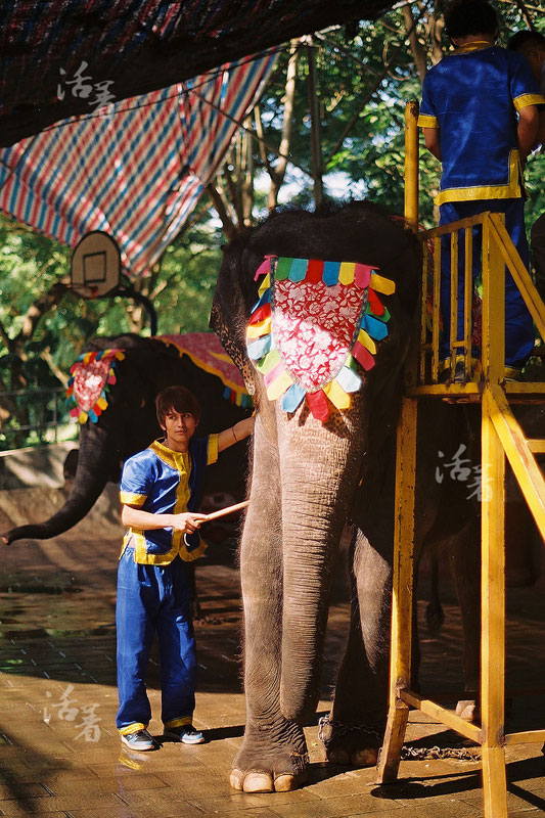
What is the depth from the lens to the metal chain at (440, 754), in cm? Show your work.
Edge pixels: (401, 753), (480, 754)
True span across the view ~ 32.8 cm
Span in the image = sqrt((480 - 401)**2 + (754 - 753)**2) = 79 px
Focal length ~ 1100 px
Depth = focal length * true span / span in the image = 1100 * 32.8 / 79 = 456.7 cm
